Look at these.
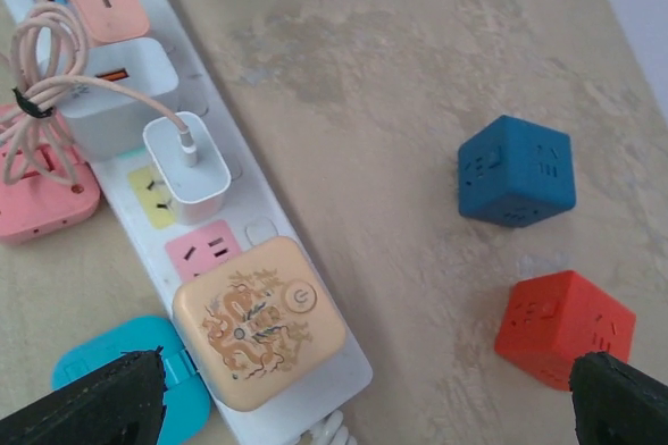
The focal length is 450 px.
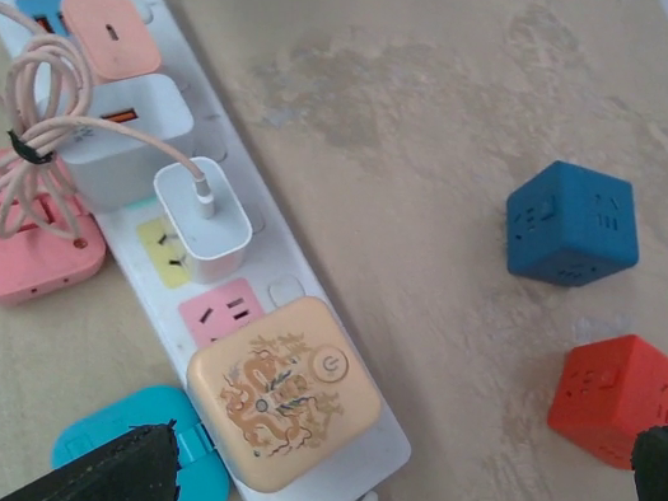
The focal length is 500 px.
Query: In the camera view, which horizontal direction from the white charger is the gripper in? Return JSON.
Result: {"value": "right"}
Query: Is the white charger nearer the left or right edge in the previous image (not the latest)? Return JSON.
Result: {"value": "left"}
